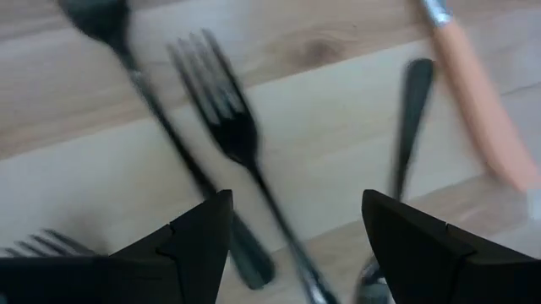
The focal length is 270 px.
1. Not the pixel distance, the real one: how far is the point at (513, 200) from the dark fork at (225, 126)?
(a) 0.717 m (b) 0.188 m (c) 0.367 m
b
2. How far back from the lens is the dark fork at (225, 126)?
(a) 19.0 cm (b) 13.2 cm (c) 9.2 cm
b
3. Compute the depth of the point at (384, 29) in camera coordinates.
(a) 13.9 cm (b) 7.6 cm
a
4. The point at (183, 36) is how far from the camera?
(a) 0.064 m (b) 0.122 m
b
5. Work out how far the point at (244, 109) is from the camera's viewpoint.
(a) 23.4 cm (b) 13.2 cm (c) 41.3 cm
b
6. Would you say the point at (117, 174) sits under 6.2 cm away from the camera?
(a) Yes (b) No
b
